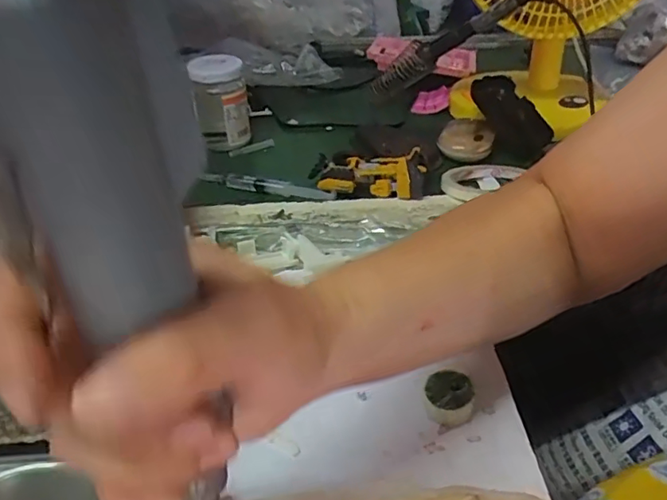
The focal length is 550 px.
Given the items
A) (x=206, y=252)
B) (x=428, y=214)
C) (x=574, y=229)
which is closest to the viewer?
(x=206, y=252)

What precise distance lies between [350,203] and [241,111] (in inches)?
8.04

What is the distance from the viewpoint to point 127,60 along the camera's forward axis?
0.377 ft

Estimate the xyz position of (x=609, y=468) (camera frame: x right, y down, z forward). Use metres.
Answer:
(0.401, 0.318, 0.800)

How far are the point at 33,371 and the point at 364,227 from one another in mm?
377

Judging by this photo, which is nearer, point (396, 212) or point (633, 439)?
point (396, 212)

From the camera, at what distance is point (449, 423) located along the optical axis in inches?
13.36

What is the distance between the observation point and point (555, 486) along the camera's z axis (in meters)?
0.85

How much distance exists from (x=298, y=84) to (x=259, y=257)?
15.40 inches

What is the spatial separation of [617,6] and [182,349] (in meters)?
0.63

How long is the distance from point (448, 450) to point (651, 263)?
15.9cm

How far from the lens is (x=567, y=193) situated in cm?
30.1

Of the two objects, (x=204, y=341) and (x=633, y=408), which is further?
(x=633, y=408)

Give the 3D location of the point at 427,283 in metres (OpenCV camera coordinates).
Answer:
(0.043, 0.015, 0.255)

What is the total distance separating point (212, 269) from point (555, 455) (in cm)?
89.3

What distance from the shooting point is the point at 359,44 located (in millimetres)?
978

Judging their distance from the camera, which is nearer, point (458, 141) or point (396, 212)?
point (396, 212)

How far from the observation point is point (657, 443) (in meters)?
0.76

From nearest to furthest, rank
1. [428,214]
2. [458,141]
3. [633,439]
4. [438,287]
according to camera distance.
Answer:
[438,287] → [428,214] → [458,141] → [633,439]

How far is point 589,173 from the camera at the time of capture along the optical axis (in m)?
0.28

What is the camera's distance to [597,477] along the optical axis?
0.81 m

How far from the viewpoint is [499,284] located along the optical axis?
0.28 metres

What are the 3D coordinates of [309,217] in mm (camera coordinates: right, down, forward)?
(-22, -30, 504)
